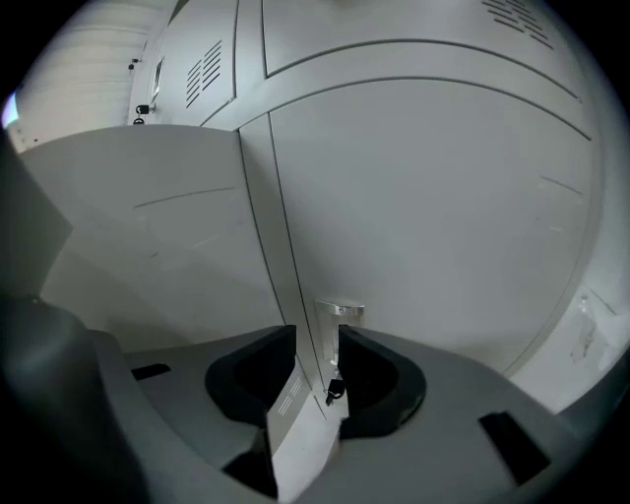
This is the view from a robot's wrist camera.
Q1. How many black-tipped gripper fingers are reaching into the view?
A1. Two.

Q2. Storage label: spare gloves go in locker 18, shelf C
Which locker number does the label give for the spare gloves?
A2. Locker 18.

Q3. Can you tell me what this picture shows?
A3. A wrist or gripper camera's wide, rounded view shows two dark-tipped gripper fingers in front of pale cabinet or locker doors, with keys hanging from locks.

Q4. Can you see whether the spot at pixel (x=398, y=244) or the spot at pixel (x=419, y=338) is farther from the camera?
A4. spot at pixel (x=419, y=338)

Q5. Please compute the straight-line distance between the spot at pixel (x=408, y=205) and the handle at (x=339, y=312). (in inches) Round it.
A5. 4

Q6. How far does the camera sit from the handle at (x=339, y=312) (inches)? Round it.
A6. 5

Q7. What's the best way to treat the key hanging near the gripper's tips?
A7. Hold it gently and turn it without forcing it, so it doesn't bend or snap in the lock.

